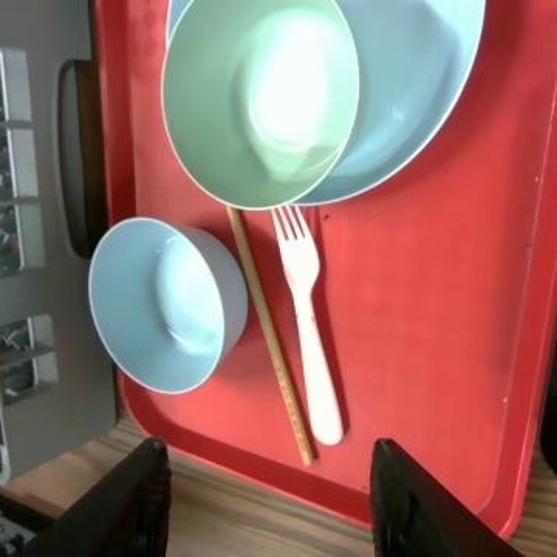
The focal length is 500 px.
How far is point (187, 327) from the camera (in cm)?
37.7
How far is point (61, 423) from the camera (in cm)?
40.4
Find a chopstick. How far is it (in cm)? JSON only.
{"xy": [285, 384], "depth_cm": 33.8}
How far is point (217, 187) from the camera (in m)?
0.29
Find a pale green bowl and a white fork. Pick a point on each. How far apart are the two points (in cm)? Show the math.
Pale green bowl: pixel (262, 67), depth ≈ 29.9 cm
White fork: pixel (299, 254), depth ≈ 30.9 cm
Gap in the image plane ≈ 11.4 cm
Depth gap = 30.9 − 29.9 = 1.0 cm
Distance = √(gap in the image plane² + depth gap²) = √(11.4² + 1.0²) = 11.4 cm
